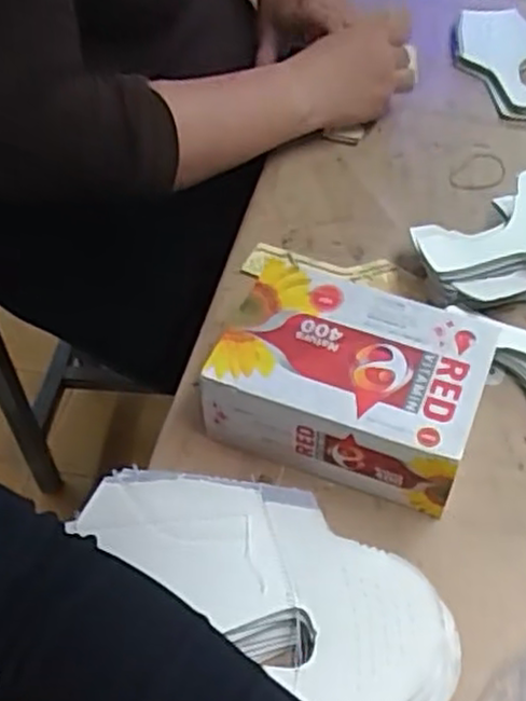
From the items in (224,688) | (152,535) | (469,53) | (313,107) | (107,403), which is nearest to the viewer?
(224,688)

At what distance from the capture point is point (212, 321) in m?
0.558

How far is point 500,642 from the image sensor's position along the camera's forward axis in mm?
413

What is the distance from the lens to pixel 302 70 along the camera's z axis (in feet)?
2.061

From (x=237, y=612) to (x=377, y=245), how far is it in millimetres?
321

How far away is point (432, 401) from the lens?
435mm

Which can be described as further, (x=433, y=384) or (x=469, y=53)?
(x=469, y=53)

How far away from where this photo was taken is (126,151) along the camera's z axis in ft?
2.068

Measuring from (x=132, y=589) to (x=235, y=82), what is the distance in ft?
1.352

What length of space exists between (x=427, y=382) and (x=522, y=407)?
0.104m

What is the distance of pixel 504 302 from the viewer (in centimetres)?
54.8

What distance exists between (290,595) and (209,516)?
6.2cm

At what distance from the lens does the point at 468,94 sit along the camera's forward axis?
29.30 inches

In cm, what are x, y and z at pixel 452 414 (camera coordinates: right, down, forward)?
(10.8, 3.7, 42.8)

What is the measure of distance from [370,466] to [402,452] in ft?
0.097

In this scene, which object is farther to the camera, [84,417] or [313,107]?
[84,417]

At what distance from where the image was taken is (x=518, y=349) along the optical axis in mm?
514

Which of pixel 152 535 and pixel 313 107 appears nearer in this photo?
pixel 152 535

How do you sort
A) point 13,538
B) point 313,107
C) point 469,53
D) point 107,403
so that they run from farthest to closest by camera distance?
point 107,403 > point 469,53 > point 313,107 > point 13,538

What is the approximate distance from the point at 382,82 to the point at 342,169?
0.078 meters

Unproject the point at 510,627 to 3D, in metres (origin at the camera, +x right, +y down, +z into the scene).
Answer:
(0.140, 0.156, 0.418)

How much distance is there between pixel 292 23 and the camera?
746mm

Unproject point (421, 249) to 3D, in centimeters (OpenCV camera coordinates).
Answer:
(11.6, -7.3, 55.2)
